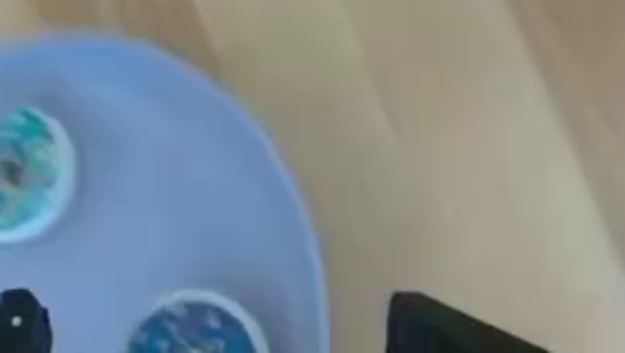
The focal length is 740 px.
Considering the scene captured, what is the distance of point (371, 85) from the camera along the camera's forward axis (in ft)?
0.80

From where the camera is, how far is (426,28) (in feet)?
0.80

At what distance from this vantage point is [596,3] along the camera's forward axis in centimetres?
23.7

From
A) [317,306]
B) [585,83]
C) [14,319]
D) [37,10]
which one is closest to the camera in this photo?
[14,319]

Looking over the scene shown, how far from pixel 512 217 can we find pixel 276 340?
0.08 m

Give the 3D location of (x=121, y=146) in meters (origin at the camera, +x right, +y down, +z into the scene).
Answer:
(-0.064, -0.010, 0.241)

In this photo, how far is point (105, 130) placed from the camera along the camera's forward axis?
0.24 metres

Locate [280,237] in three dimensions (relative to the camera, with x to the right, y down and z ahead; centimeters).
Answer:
(-1.0, 1.8, 21.8)

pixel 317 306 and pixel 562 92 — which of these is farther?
pixel 562 92

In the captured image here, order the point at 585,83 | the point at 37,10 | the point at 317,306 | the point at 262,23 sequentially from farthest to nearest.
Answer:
the point at 37,10, the point at 262,23, the point at 585,83, the point at 317,306

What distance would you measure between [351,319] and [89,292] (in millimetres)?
86

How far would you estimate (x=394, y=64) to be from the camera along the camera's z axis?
0.24m

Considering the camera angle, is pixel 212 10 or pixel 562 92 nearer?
pixel 562 92

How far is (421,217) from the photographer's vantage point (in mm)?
233

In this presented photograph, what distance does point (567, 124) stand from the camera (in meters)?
0.23

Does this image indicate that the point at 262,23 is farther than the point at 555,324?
Yes

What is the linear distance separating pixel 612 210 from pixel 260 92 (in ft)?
0.36

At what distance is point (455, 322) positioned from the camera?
99mm

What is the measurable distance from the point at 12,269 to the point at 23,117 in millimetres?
54

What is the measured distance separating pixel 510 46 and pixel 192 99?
96 mm

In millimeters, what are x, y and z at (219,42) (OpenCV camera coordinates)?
(-33, -47, 258)

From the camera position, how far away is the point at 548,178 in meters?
0.23
